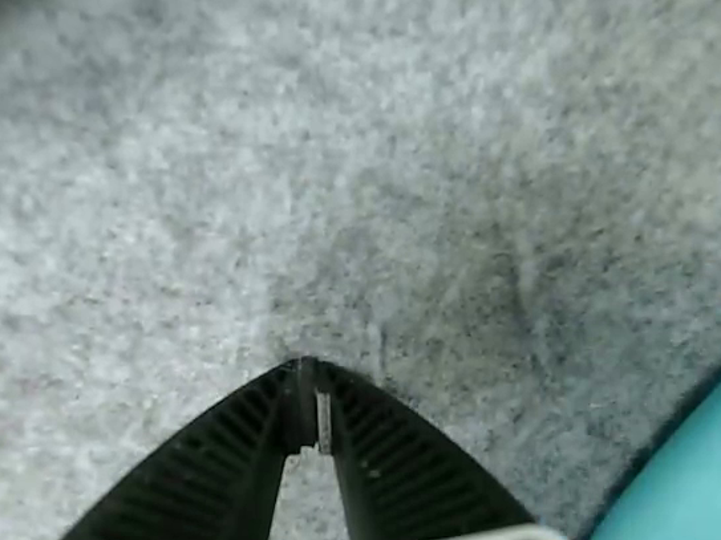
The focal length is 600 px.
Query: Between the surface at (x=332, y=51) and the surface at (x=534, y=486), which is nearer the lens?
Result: the surface at (x=332, y=51)
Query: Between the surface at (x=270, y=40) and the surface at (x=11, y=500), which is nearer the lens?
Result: the surface at (x=270, y=40)
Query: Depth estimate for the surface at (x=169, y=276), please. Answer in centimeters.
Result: about 11.0 cm
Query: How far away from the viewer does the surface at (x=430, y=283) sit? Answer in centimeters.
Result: about 11.3 cm
